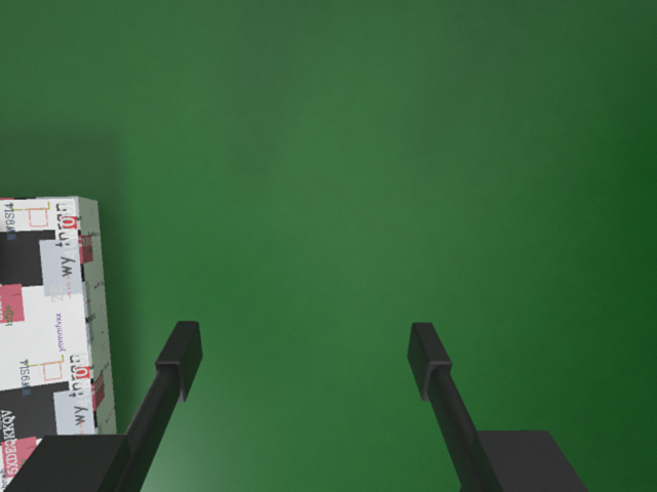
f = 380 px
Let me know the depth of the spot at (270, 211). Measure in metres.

Around 0.177m.

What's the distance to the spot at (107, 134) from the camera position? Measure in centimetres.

Maybe 15.6cm.

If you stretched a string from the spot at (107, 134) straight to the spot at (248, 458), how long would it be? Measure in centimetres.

About 15.7cm apart.

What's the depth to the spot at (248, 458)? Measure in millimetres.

Depth: 180mm.

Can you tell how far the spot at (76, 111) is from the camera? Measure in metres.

I'd estimate 0.153m.

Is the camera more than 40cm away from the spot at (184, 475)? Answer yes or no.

no

